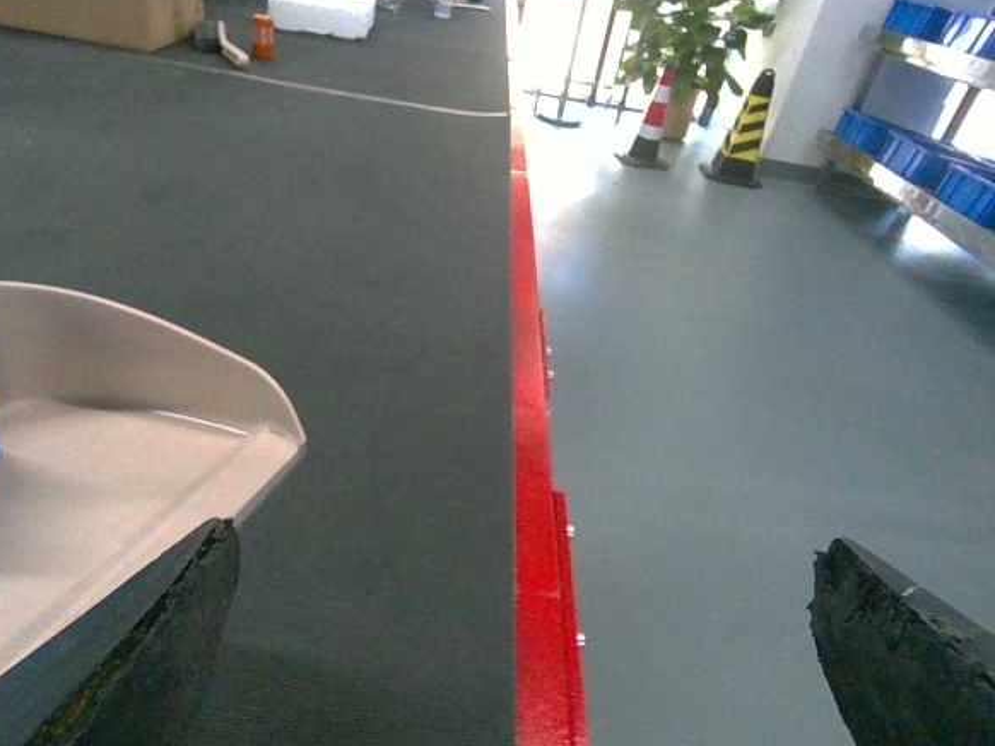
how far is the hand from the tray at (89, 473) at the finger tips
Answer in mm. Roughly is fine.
Something like 250 mm.

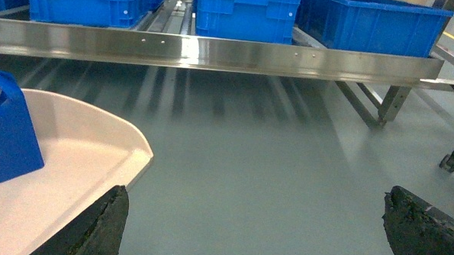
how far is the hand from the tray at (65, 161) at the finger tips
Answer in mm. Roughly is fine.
Something like 239 mm.

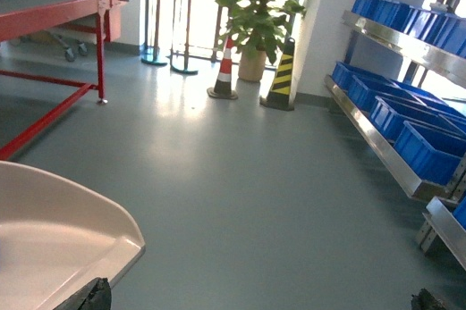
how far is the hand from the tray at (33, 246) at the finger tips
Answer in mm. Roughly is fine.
Something like 249 mm.

